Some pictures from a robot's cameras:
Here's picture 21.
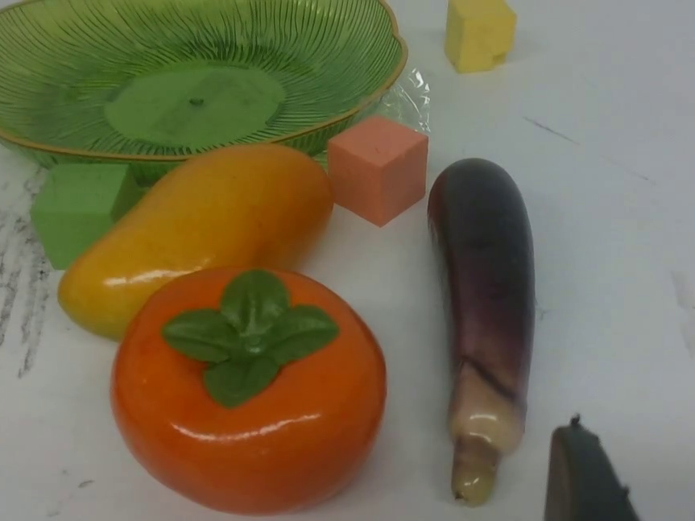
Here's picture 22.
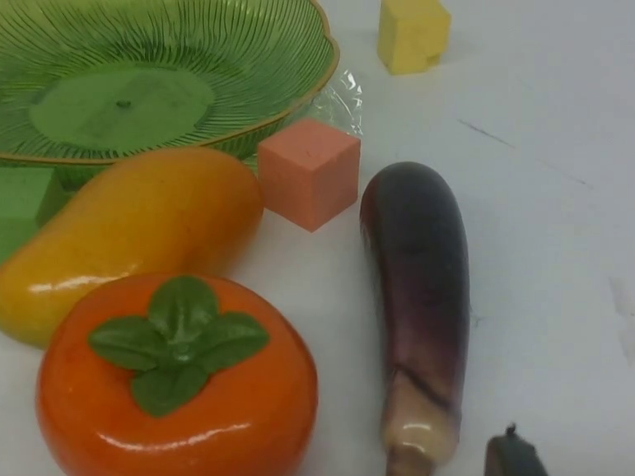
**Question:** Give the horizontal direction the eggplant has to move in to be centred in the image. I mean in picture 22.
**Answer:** left

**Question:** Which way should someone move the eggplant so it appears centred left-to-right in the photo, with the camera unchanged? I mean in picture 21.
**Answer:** left

